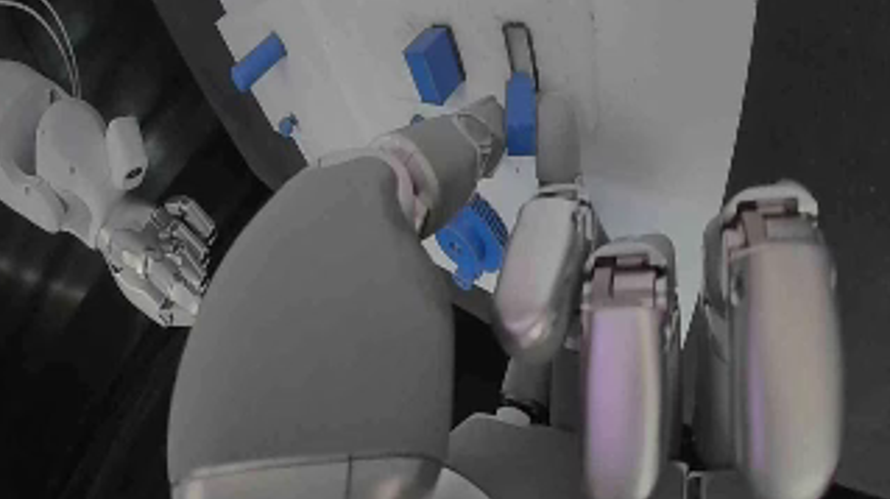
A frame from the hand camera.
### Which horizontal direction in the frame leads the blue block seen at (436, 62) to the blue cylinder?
Left.

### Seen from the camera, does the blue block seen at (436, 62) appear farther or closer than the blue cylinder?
Closer.

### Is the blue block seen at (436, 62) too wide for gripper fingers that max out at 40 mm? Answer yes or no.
No.

